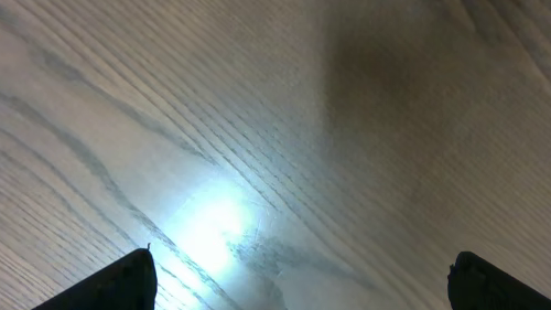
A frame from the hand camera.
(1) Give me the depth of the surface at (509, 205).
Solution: 24.0 cm
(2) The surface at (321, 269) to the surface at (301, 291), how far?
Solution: 2.2 cm
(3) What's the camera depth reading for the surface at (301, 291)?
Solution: 26.3 cm
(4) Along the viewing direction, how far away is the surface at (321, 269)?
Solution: 25.9 cm
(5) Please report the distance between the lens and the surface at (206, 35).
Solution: 24.8 cm
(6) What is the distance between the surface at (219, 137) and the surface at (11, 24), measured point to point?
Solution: 16.7 cm
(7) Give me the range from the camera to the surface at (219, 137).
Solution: 25.5 cm
